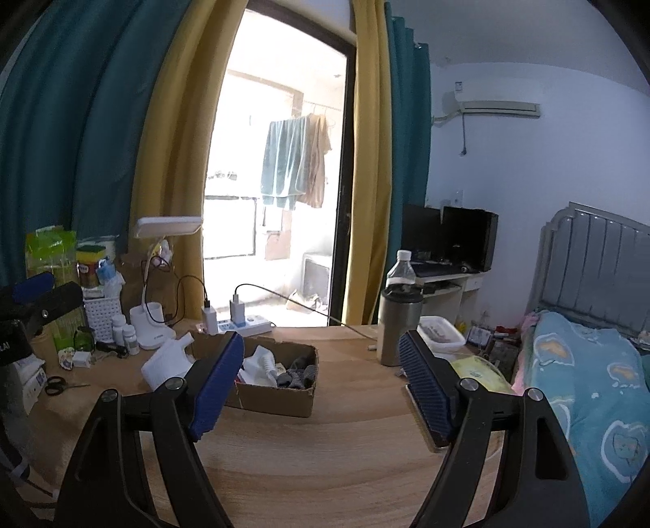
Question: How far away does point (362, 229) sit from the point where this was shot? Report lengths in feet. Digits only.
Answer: 3.7

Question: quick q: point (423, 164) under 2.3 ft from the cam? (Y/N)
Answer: N.

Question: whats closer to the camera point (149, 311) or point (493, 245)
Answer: point (149, 311)

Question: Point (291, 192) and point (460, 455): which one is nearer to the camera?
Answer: point (460, 455)

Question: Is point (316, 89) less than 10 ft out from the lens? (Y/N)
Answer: Y.

